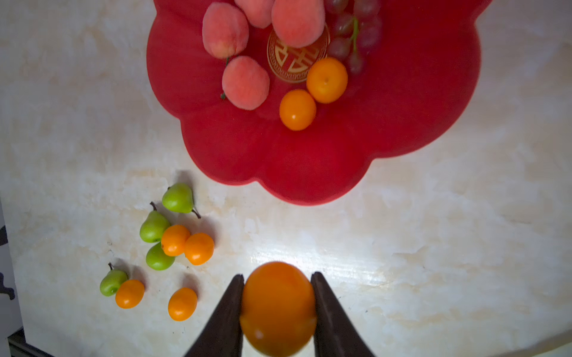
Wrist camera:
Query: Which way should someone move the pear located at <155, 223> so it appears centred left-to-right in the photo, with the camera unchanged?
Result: Right.
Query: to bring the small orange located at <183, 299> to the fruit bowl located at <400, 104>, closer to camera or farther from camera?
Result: Closer.
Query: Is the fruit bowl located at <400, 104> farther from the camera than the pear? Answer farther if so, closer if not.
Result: Closer.
